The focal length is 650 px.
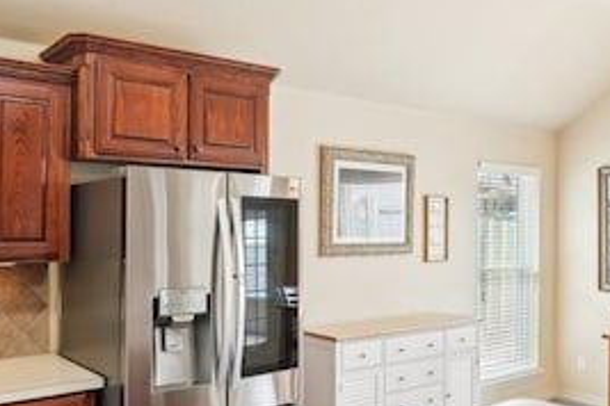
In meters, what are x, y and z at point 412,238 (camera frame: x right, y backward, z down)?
(0.82, -4.96, 0.28)

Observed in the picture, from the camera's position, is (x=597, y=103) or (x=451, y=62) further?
(x=597, y=103)

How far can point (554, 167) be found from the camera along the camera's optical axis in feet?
19.8

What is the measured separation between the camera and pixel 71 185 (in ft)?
9.86

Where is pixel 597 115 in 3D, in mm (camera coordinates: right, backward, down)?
(2558, -5758, -762)

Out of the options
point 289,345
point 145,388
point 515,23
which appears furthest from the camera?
point 515,23

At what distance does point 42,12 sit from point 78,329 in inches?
61.2

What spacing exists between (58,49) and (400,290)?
299cm

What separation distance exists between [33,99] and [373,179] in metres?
2.55

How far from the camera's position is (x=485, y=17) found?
14.1 feet

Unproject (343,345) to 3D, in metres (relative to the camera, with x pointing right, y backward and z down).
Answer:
(0.22, -3.77, 0.84)

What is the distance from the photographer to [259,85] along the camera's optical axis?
3464mm

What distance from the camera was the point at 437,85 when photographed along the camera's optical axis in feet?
15.8

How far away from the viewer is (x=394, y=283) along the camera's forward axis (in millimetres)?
4836

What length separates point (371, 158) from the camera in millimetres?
4685

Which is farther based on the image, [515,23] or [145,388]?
[515,23]

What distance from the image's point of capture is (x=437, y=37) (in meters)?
4.31

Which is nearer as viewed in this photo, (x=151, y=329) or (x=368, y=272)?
(x=151, y=329)

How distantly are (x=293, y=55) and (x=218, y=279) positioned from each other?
172cm

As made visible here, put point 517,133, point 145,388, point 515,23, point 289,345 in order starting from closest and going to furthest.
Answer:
point 145,388 < point 289,345 < point 515,23 < point 517,133

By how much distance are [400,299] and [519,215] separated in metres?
1.68

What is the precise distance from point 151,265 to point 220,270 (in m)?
0.33

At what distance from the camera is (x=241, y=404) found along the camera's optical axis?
299cm
